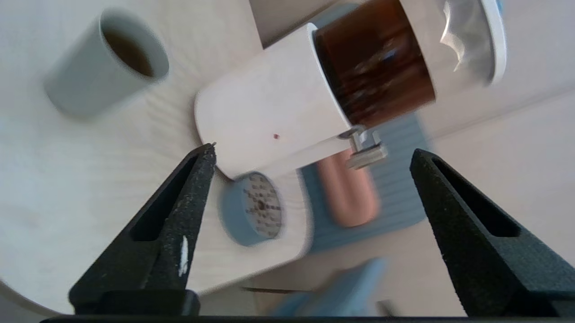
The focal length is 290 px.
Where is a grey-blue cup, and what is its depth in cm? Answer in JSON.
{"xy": [95, 80], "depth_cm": 28.9}
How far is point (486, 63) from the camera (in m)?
0.37
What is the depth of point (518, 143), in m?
1.04
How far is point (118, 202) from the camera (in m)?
0.34
